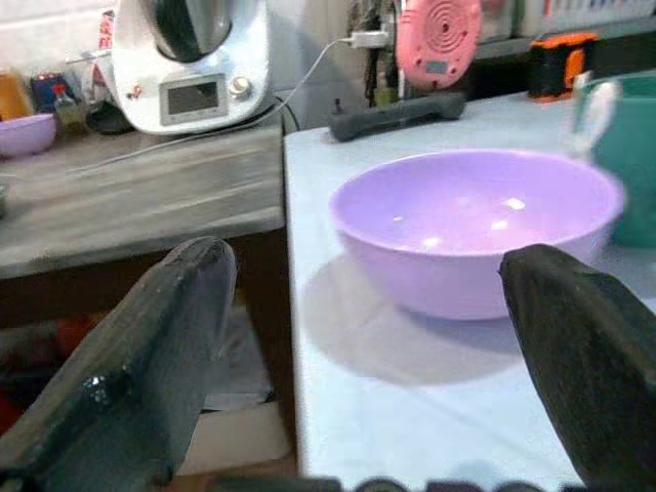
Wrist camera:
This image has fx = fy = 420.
Which is the far one, the surface at (539, 251) or the surface at (359, 36)?
=> The surface at (359, 36)
Which of these two is further from the camera: the surface at (185, 256), the surface at (481, 236)?
=> The surface at (481, 236)
So which is further, the surface at (586, 347) or the surface at (542, 214)?
=> The surface at (542, 214)
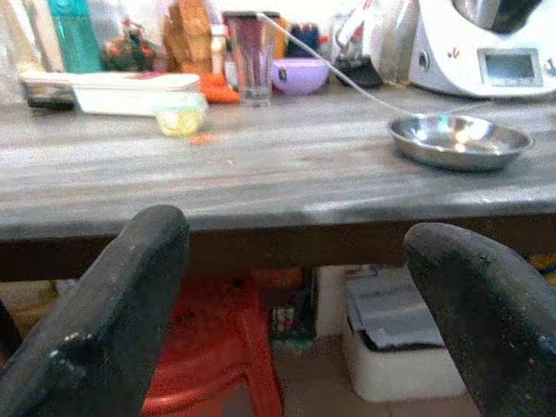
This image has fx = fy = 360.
Which is the far one, the surface at (507, 61) or the surface at (251, 19)?
=> The surface at (507, 61)
Which of these two is further from the camera: the surface at (214, 347), the surface at (84, 179)?
=> The surface at (214, 347)
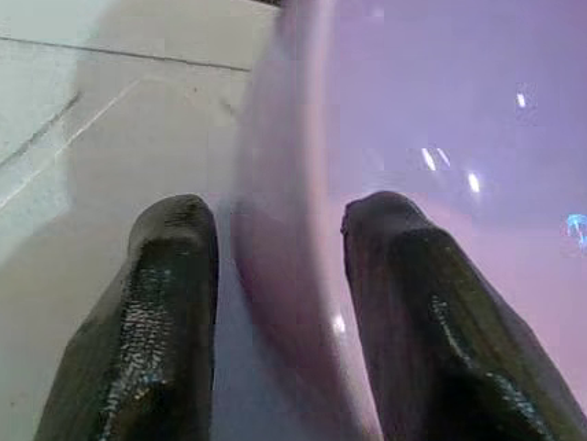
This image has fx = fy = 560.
Which is the far one, the surface at (33, 297) or the surface at (460, 165)?
=> The surface at (460, 165)
